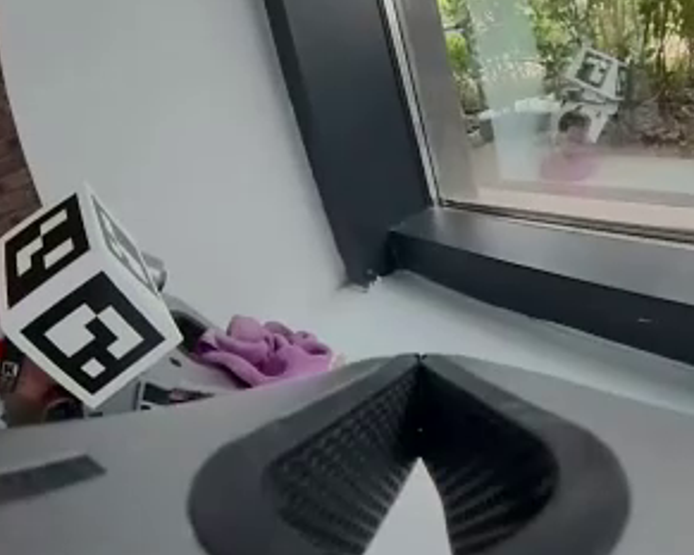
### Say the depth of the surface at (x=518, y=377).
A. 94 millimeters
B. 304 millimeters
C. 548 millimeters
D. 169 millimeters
A.

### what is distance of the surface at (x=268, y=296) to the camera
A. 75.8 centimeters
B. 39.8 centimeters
B.

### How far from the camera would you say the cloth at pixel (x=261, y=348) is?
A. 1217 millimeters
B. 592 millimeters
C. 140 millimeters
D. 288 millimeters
D.

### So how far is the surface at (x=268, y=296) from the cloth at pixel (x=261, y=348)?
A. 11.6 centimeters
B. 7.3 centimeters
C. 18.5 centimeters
A.

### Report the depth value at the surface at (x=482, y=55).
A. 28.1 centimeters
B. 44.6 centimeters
A.

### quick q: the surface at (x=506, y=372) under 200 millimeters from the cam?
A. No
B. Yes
B.

